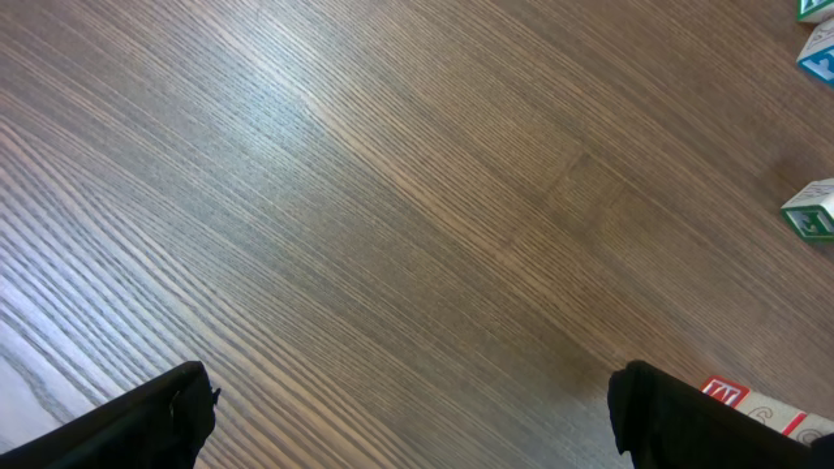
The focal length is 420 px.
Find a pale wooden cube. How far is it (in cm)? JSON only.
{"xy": [809, 209], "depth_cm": 27.1}
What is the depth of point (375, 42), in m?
0.276
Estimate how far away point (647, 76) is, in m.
0.289
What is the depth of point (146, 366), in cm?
25.9
